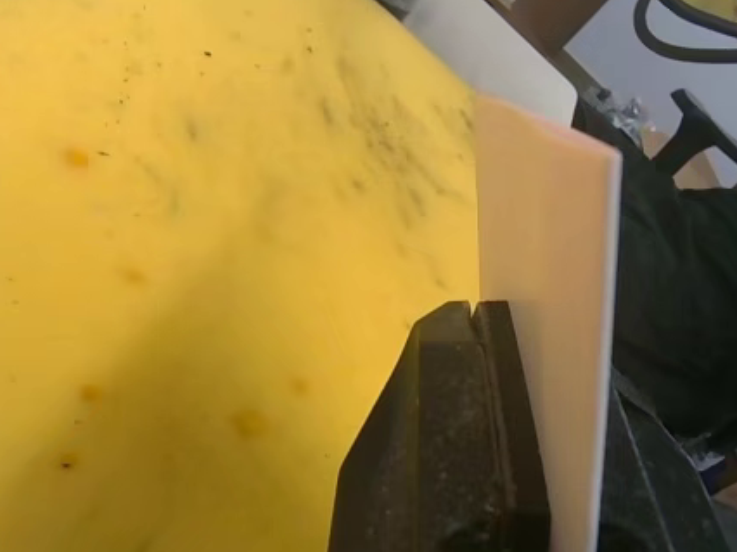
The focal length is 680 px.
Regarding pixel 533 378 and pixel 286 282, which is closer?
pixel 533 378

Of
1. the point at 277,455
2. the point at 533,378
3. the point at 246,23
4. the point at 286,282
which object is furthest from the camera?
the point at 246,23

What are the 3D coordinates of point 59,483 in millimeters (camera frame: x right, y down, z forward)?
(-51, 34, 118)

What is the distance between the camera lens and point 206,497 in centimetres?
13.1

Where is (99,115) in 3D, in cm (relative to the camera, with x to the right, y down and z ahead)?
(-6.7, -4.0, 17.7)

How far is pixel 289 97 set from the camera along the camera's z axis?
0.235 meters

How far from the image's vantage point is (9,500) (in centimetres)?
11.2

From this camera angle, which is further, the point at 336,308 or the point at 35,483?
the point at 336,308

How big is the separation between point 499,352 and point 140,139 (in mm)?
136

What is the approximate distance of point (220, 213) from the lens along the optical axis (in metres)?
0.182

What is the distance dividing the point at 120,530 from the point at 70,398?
0.026m

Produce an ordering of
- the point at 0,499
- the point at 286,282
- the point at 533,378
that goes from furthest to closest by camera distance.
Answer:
1. the point at 286,282
2. the point at 0,499
3. the point at 533,378

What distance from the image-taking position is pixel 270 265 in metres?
0.184

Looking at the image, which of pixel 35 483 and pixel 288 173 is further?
pixel 288 173

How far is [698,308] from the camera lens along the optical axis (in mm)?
912

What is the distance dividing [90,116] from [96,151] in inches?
0.46

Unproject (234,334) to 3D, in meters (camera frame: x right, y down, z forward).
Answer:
(-0.031, 0.014, 0.163)

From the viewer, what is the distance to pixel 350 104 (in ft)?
0.846

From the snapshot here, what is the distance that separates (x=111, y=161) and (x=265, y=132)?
57 mm

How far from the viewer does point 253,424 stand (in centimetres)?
14.9

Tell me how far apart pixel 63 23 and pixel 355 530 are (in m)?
0.176

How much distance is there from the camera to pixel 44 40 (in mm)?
181

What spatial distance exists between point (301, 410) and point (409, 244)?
3.48 inches
